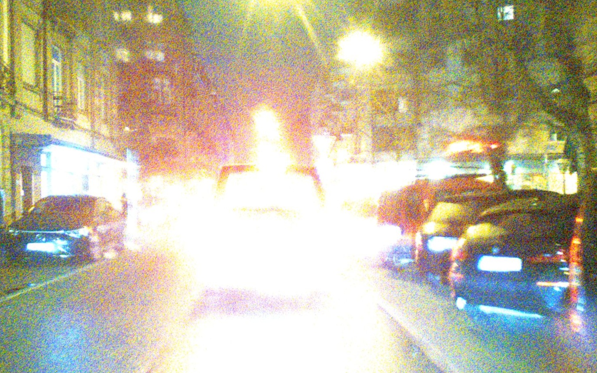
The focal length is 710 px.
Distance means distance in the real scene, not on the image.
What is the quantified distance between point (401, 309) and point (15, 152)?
16.5 metres

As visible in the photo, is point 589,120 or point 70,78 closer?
point 589,120

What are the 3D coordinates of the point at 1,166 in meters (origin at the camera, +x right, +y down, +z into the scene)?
(-9.16, -0.59, 21.70)

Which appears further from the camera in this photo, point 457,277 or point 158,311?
point 158,311

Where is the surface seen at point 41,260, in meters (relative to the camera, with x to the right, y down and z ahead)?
(-5.63, 1.53, 15.39)

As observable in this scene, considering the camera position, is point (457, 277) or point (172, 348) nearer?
point (172, 348)

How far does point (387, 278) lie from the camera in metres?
13.6

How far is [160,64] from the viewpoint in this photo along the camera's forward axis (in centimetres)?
5980

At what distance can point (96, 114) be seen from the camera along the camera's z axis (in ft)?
109

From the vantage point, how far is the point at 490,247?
7.86 metres

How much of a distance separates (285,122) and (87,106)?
11095mm

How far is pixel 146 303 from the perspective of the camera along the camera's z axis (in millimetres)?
10221

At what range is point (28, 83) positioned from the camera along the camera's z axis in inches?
955

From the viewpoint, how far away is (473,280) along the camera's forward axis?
7902 mm

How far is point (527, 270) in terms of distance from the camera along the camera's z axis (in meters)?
7.54

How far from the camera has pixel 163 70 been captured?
60100mm

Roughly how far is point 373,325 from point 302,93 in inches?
728

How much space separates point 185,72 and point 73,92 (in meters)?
44.1

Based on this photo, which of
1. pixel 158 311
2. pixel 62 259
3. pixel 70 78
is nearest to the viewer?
pixel 158 311

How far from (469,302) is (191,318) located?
3439 millimetres

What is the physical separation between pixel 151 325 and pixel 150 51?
54.5m

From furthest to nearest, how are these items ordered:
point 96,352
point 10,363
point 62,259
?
1. point 62,259
2. point 96,352
3. point 10,363

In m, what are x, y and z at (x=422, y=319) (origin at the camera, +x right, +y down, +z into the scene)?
(1.54, 1.58, 8.79)
